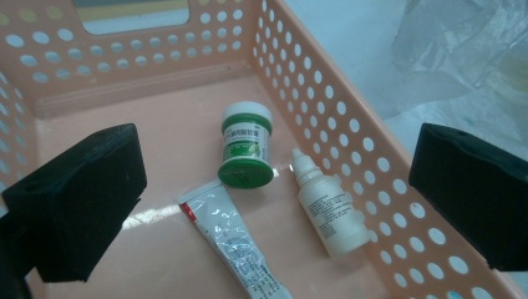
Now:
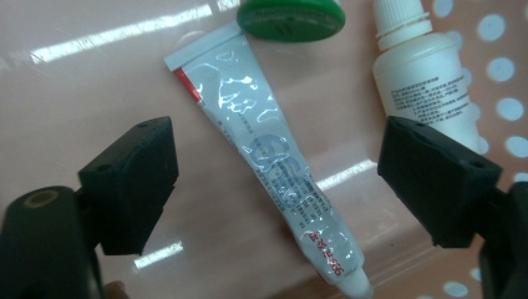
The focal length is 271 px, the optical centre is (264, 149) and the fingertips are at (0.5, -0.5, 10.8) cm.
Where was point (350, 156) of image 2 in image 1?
[295, 259]
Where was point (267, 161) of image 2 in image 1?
[236, 253]
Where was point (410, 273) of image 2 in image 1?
out of view
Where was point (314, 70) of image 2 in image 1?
[265, 202]
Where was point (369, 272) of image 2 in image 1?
out of view
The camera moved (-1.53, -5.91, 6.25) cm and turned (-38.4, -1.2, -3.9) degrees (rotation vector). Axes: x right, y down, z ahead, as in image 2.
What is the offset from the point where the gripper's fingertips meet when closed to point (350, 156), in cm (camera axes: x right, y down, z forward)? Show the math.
Same point in image 1: (295, 259)
Lens distortion: small
Corrected for the turn = (295, 259) rotated by (38.4, 1.2, 3.9) degrees = (299, 72)
Disparity in y = 72 − 156 = -84 px
Pixels from centre = 72 − 149 = -77 px
Depth = (focal length × move down − pixels from centre × move ahead) ÷ disparity = (271 × (-5.91) − (-77) × 6.25) ÷ (-84) = (-1601.61 − (-481.25)) ÷ (-84) = -1120.36 ÷ (-84) = 13.3 cm
Right of the camera = (x − centre x) × depth ÷ focal length = (350 − 264) × 13.3 ÷ 271 = 4.2 cm
Down from the camera = (y − centre y) × depth ÷ focal length = (156 − 149) × 13.3 ÷ 271 = 0.3 cm
From the fingertips = (right, down, depth) − fingertips = (4.2, 0.3, 13.3) − (0.5, -0.5, 10.8) = (3.7, 0.8, 2.5) cm
Would the fingertips close on that exact spot? no
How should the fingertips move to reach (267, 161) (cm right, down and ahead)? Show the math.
Same point in image 1: (236, 253)
Lens distortion: small
Corrected for the turn = (236, 253) rotated by (38.4, 1.2, 3.9) degrees = (242, 62)
Disparity in y = 62 − 161 = -99 px
Pixels from centre = 62 − 149 = -87 px
Depth = (focal length × move down − pixels from centre × move ahead) ÷ disparity = (271 × (-5.91) − (-87) × 6.25) ÷ (-99) = (-1601.61 − (-543.75)) ÷ (-99) = -1057.86 ÷ (-99) = 10.7 cm
Right of the camera = (x − centre x) × depth ÷ focal length = (267 − 264) × 10.7 ÷ 271 = 0.1 cm
Down from the camera = (y − centre y) × depth ÷ focal length = (161 − 149) × 10.7 ÷ 271 = 0.5 cm
From the fingertips = (right, down, depth) − fingertips = (0.1, 0.5, 10.7) − (0.5, -0.5, 10.8) = (-0.4, 1.0, -0.1) cm
Would the fingertips close on that exact spot? yes
